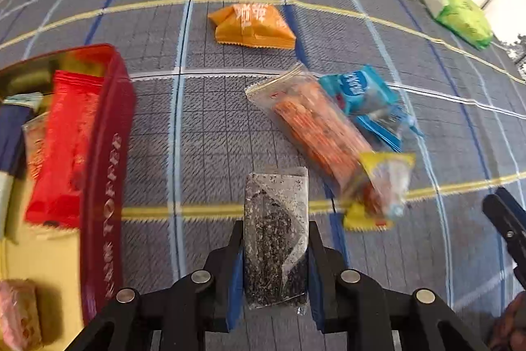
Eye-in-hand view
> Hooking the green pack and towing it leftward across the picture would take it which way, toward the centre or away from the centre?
Toward the centre
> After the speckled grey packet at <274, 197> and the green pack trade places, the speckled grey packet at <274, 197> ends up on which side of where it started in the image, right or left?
Right
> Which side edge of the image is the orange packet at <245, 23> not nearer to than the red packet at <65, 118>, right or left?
Left
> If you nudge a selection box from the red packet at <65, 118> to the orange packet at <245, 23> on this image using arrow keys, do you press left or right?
Right
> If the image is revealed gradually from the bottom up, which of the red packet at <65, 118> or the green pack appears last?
The green pack
